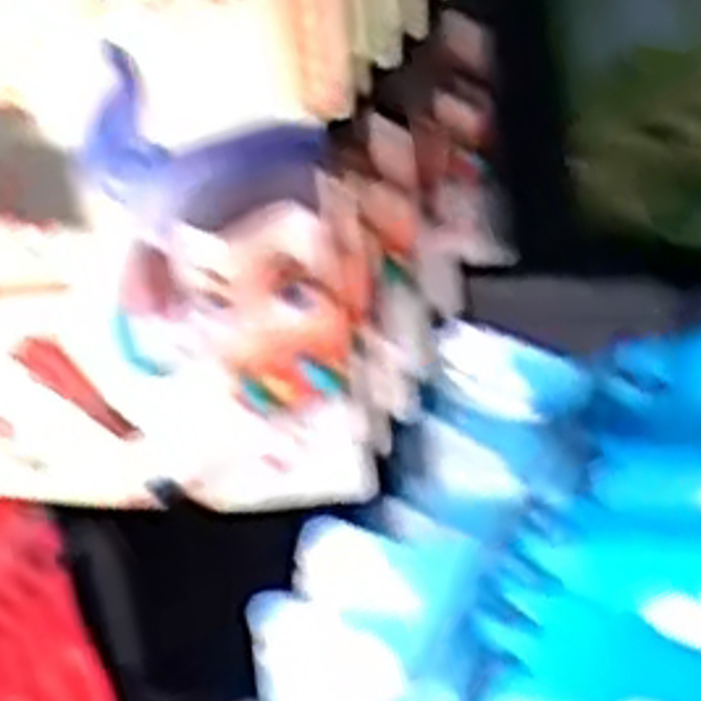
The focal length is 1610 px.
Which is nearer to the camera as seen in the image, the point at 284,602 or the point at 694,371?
the point at 284,602

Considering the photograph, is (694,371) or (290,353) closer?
(290,353)

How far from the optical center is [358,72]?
532mm

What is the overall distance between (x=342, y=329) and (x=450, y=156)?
0.15 metres

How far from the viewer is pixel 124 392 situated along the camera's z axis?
563 millimetres

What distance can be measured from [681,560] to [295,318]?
163 mm

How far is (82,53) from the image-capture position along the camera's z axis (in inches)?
19.99

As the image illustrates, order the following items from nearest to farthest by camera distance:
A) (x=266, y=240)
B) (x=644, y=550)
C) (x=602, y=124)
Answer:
(x=266, y=240) → (x=644, y=550) → (x=602, y=124)

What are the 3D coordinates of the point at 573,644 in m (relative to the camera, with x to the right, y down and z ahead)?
(0.075, 0.099, 0.545)

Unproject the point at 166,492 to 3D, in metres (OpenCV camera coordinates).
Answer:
(-0.066, 0.051, 0.584)

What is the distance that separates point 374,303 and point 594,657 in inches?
5.93

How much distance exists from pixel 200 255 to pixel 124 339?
0.04 meters

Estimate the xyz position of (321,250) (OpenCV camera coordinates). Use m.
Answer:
(-0.010, -0.033, 0.538)

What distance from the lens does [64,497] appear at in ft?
1.98

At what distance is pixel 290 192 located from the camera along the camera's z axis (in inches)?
20.93

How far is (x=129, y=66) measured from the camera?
0.50 m

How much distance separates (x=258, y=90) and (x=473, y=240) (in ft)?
0.73

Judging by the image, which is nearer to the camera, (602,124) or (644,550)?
(644,550)

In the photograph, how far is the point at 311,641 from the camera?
58.6 cm

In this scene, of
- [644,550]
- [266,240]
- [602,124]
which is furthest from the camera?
[602,124]

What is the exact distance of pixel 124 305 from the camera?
539 mm

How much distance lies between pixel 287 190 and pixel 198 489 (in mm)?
119

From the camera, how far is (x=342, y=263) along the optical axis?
549mm
